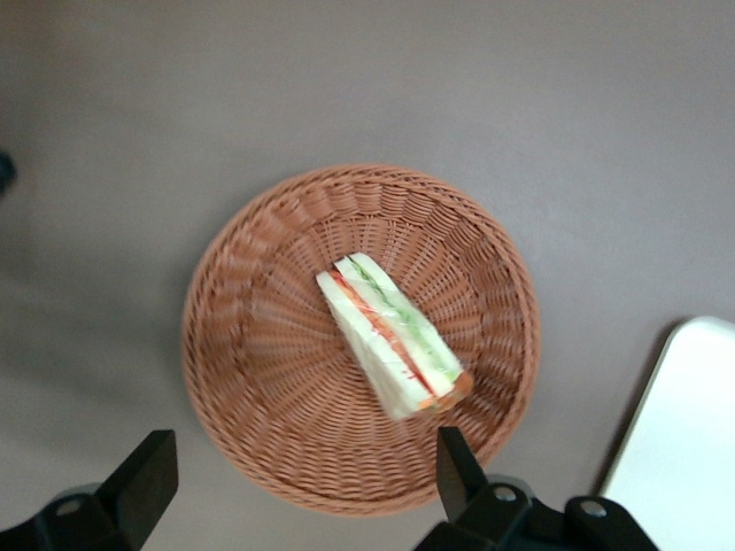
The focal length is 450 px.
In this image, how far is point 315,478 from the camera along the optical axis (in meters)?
0.387

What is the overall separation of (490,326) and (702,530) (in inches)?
12.98

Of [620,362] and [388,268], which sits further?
[620,362]

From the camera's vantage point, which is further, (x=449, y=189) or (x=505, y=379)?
(x=505, y=379)

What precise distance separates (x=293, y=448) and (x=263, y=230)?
7.72 inches

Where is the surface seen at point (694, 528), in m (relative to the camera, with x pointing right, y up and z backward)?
(0.338, -0.258, -0.465)

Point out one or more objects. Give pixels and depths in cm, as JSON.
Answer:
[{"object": "cream-beige tray", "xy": [690, 448], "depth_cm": 45.3}, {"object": "sandwich", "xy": [391, 333], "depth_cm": 32.4}, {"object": "round reddish-brown wicker basket", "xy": [236, 344], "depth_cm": 39.0}]

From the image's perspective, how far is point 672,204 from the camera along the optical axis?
42.4 centimetres

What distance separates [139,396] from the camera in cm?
40.6

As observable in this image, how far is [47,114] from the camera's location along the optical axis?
0.372 metres

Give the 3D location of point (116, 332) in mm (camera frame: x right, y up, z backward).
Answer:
(-228, -46, -398)

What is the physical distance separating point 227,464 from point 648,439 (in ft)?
1.367

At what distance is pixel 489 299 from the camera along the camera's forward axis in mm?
397

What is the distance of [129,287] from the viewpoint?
39.4 cm

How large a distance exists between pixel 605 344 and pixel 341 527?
0.316m

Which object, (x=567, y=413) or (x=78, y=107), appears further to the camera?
(x=567, y=413)

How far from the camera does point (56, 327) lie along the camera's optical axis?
394 millimetres

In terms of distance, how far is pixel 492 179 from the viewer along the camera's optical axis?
0.408m
